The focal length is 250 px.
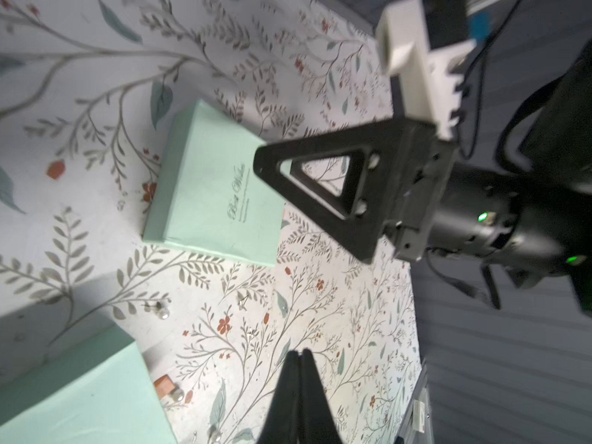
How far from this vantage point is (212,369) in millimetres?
201

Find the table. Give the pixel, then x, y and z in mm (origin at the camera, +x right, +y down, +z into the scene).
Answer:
(57, 96), at (-130, -64, 136)

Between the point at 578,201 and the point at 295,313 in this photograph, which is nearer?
the point at 578,201

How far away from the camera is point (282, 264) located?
26.4cm

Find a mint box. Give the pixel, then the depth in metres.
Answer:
(57, 396), 0.107 metres

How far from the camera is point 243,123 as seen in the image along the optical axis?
9.05 inches

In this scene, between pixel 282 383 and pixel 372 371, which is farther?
pixel 372 371

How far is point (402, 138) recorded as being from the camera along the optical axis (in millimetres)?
104

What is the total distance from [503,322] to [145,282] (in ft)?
2.191

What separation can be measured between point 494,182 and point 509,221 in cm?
2.3

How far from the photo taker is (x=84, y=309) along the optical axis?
14.2 cm

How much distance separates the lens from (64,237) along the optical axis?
0.448 ft

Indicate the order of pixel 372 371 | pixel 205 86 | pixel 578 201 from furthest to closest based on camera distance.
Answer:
pixel 372 371, pixel 205 86, pixel 578 201

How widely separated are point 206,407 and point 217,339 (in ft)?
0.155

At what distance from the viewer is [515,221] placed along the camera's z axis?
0.474ft

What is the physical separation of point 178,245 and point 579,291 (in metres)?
0.234

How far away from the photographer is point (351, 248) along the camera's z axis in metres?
0.117

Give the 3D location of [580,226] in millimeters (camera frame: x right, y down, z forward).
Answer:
(162, 2, 141)

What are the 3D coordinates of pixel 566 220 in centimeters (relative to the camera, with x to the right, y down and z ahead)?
(15.4, -0.1, 14.1)
